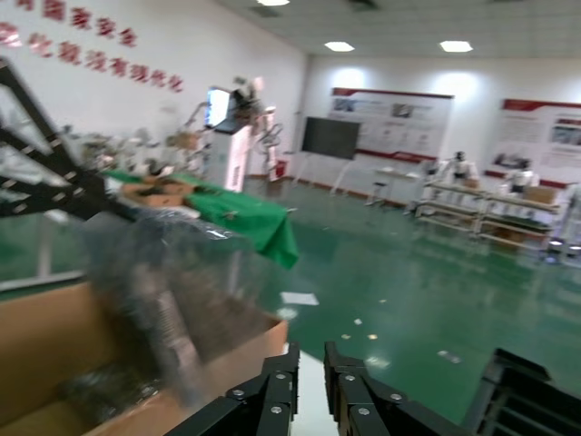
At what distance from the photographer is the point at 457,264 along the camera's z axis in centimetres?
472.2

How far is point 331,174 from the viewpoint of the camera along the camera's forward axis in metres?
8.708

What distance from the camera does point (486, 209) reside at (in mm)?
6574

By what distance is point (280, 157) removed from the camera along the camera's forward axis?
30.744 feet

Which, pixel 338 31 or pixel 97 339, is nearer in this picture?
pixel 97 339

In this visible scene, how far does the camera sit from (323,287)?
3.032 metres

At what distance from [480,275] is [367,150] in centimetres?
448.2

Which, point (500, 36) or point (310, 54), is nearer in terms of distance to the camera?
point (500, 36)

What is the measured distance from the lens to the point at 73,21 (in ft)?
18.314

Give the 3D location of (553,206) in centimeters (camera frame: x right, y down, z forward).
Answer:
(441.4, -22.8, 595.1)

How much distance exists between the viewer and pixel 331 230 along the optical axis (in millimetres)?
5330

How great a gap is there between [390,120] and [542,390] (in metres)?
8.073

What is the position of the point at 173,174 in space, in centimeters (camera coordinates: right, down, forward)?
(-80.5, -30.7, 241.3)

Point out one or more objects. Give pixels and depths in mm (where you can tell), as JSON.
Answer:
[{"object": "box", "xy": [54, 345], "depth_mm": 453}, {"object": "bag", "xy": [173, 282]}]

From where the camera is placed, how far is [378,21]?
6737mm

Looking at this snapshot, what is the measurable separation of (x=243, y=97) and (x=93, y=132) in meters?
4.070

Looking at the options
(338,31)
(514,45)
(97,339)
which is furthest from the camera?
(338,31)

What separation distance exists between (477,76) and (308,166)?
163.44 inches
